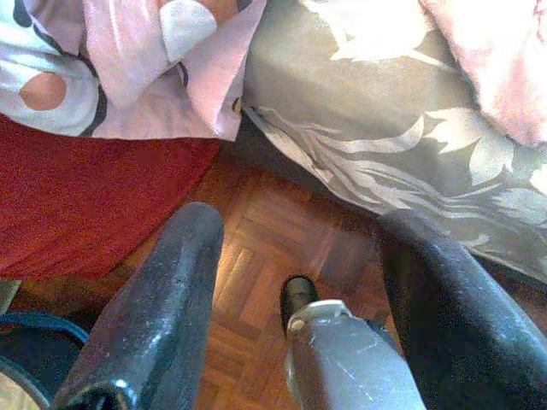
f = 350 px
Comparing the spot at pixel (x=262, y=126) with the wooden parquet floor located at (x=256, y=265), the object at greater depth is the wooden parquet floor located at (x=256, y=265).
Measured in 3D, the distance from the spot at pixel (x=473, y=27) to the wooden parquet floor located at (x=256, y=265) is 50.9 cm.
The depth of the spot at pixel (x=102, y=38) is 20.5 cm.
The depth at the spot at pixel (x=392, y=49) is 23.1 cm.
The camera is separated from the spot at pixel (x=338, y=243) by 64.2 cm.
